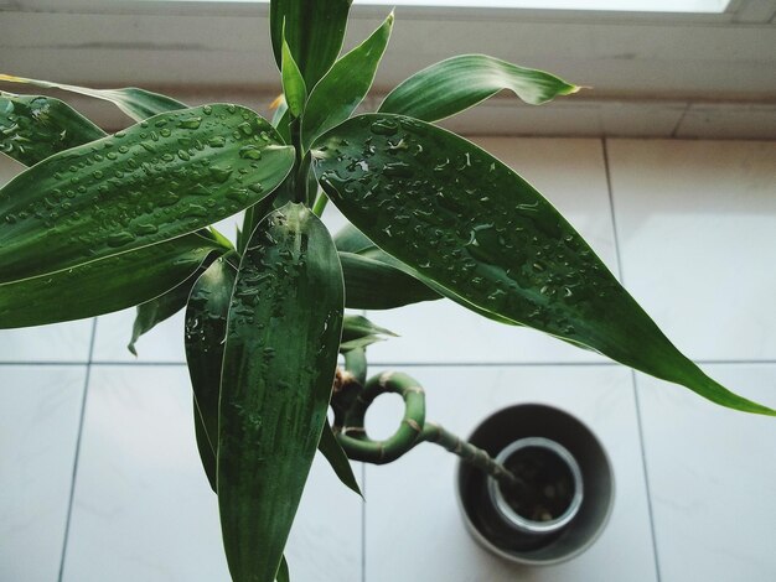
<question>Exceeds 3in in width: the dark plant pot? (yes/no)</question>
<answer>yes</answer>
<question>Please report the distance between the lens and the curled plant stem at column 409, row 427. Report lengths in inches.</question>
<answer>32.1in</answer>
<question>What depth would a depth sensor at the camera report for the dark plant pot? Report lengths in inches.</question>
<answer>39.4in</answer>
